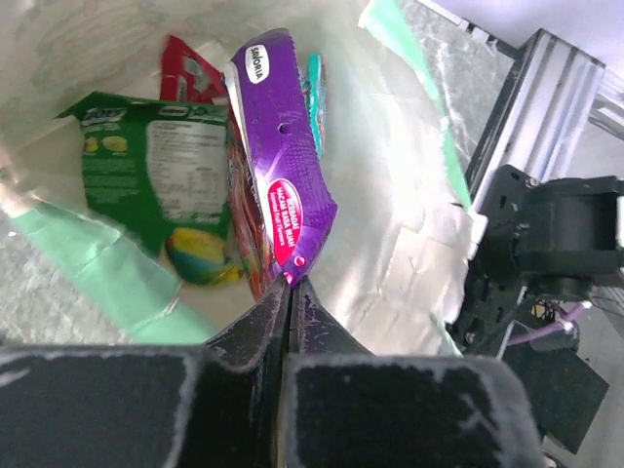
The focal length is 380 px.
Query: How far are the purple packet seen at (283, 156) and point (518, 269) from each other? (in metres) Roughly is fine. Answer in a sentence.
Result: Measured point to point, the purple packet seen at (283, 156) and point (518, 269) are 0.25 metres apart.
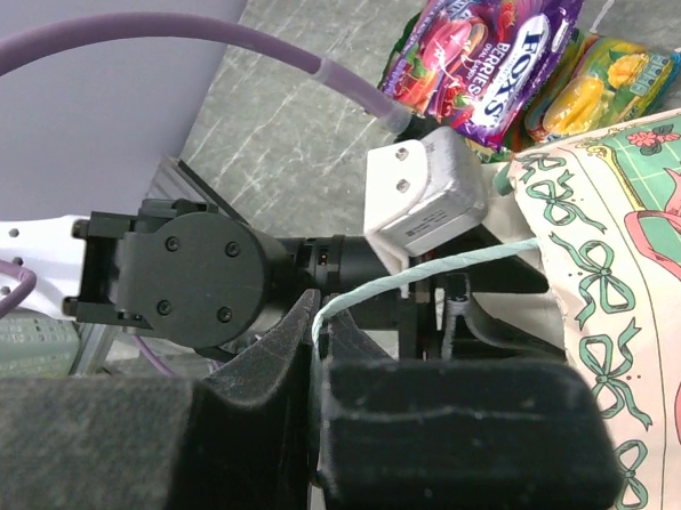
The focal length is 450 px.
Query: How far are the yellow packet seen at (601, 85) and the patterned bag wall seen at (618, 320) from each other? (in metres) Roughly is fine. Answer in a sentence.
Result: Measured point to point, the yellow packet seen at (601, 85) and the patterned bag wall seen at (618, 320) are 0.29 metres apart.
